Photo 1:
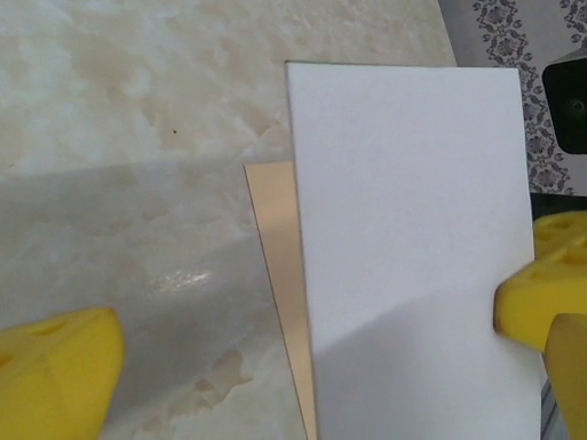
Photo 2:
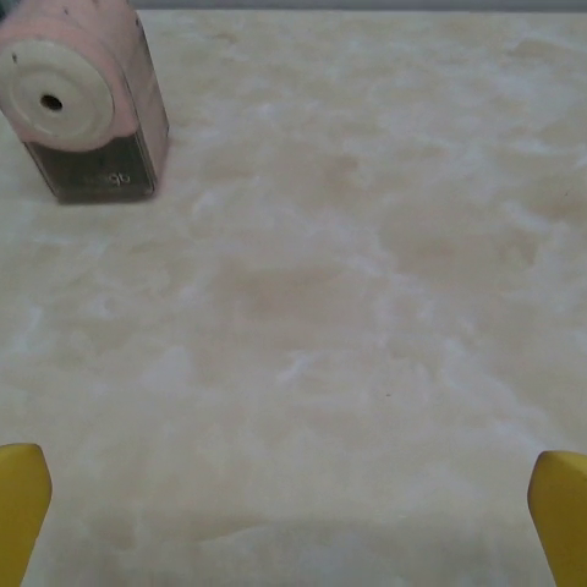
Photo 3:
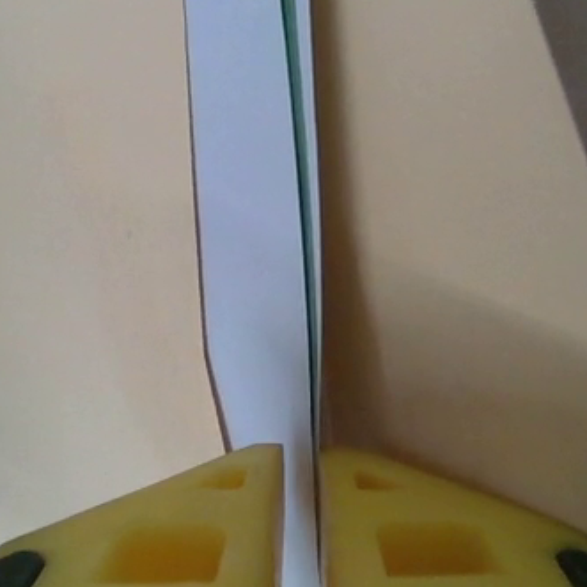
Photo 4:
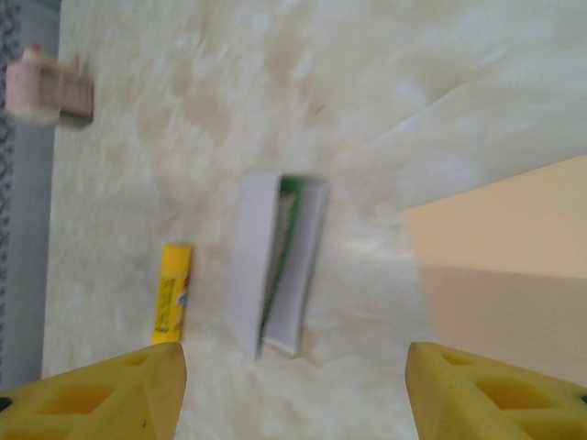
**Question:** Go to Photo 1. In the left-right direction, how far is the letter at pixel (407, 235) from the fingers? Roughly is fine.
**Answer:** right 2 cm

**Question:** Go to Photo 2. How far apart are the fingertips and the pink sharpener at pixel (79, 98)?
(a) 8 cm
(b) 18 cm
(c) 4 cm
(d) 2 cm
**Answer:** b

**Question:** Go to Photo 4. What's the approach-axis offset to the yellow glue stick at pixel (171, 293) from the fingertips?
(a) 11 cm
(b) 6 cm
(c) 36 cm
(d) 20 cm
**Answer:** d

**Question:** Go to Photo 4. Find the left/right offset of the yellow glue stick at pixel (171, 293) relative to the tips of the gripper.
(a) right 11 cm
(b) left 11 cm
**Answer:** b

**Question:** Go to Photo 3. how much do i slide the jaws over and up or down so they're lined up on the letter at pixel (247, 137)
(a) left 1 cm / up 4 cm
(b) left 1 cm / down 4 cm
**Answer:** a

